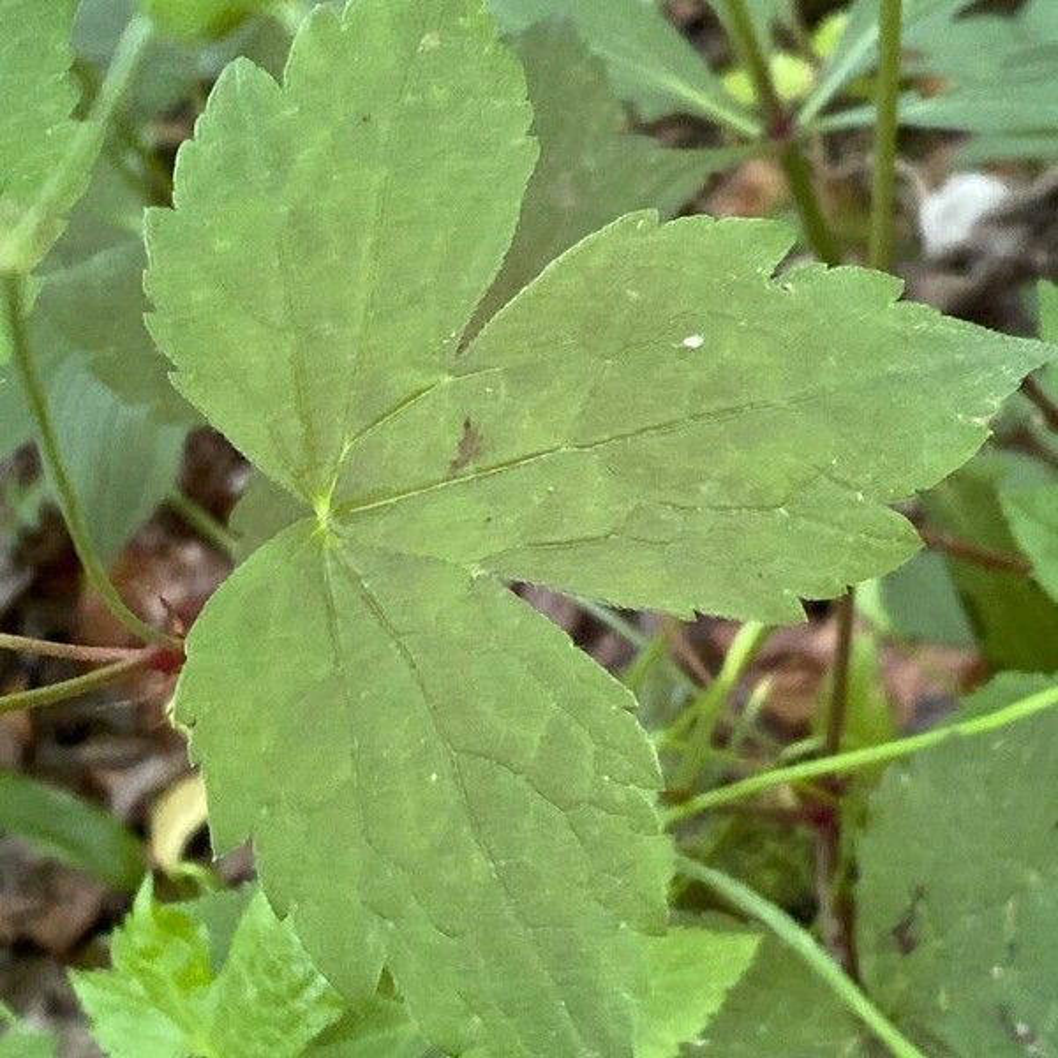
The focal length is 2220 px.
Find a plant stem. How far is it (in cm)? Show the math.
Location: (833, 824)
Edges: (847, 972), (850, 588)
Span in the image = sqrt((850 - 847)**2 + (972 - 588)**2) = 384 px
Physical span ~ 5.3 cm
Distance from the camera = focal length * physical span / span in the image = 2220 * 5.3 / 384 = 30.6 cm
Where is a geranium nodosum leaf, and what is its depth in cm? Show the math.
Location: (686, 425)
Edges: (342, 478), (1046, 357)
Span in the image = sqrt((1046 - 342)**2 + (478 - 357)**2) = 714 px
Physical span ~ 7.1 cm
Distance from the camera = focal length * physical span / span in the image = 2220 * 7.1 / 714 = 22.1 cm
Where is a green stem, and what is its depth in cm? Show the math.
Location: (715, 702)
Edges: (674, 785), (755, 621)
Span in the image = sqrt((755 - 674)**2 + (785 - 621)**2) = 183 px
Physical span ~ 2.5 cm
Distance from the camera = focal length * physical span / span in the image = 2220 * 2.5 / 183 = 30.3 cm
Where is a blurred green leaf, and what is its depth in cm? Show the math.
Location: (588, 159)
Edges: (492, 314), (602, 64)
Span in the image = sqrt((602 - 492)**2 + (314 - 64)**2) = 273 px
Physical span ~ 3.4 cm
Distance from the camera = focal length * physical span / span in the image = 2220 * 3.4 / 273 = 27.6 cm
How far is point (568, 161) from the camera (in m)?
0.276
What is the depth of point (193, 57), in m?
0.351
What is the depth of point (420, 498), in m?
0.222
